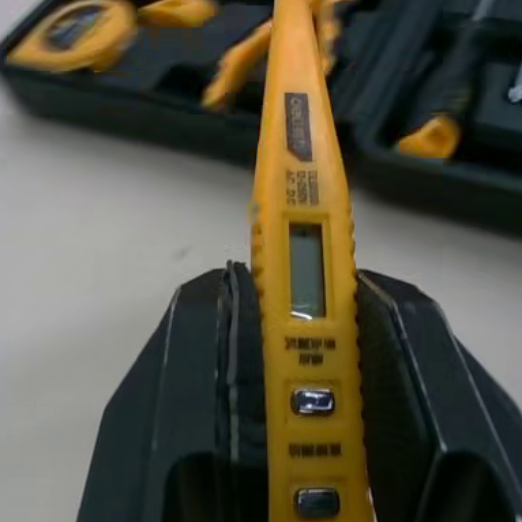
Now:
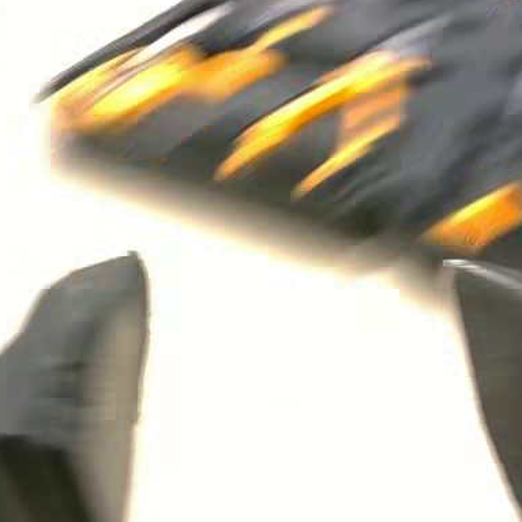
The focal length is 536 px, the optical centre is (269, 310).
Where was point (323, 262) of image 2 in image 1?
hidden
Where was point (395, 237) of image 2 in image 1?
hidden
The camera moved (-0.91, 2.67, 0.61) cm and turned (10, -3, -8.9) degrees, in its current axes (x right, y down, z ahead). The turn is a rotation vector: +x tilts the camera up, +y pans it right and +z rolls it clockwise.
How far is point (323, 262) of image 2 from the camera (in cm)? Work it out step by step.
Match in image 1: hidden, so can't triangulate
Depth by eye ~ 22.5 cm
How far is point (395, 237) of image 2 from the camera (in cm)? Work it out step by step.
Match in image 1: hidden, so can't triangulate
Depth by eye ~ 21.4 cm
